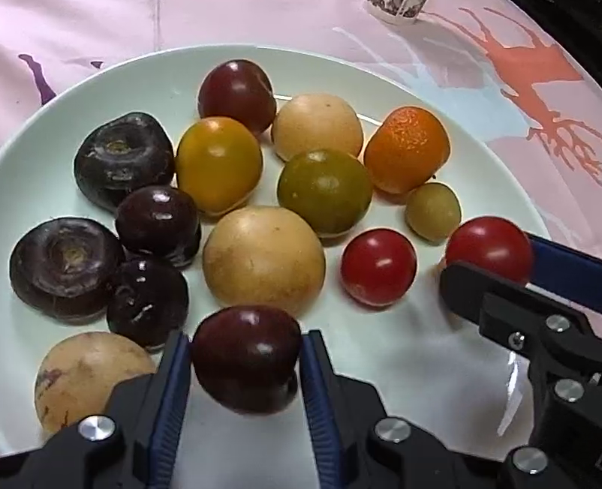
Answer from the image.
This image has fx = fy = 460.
Is the distance from the camera to the spot at x=178, y=296 greater than the distance to the spot at x=58, y=21? (yes/no)
No
From the camera, how far is the spot at x=587, y=424 (millimeters)?
71
How far into the scene is the spot at x=442, y=187, counting from the camera (millimeters)?
212
From the camera's viewpoint, is the spot at x=103, y=283 closer in than the spot at x=378, y=476? (yes/no)
No
camera to the spot at x=368, y=462 distance pls
Use millimeters.
77
Let me check the distance from the spot at x=368, y=462 to the spot at x=103, y=283. Use millimeters.
112
What's the as-the-crow-flies distance from the spot at x=378, y=476 to the spot at x=178, y=296 (millimeters)?
101
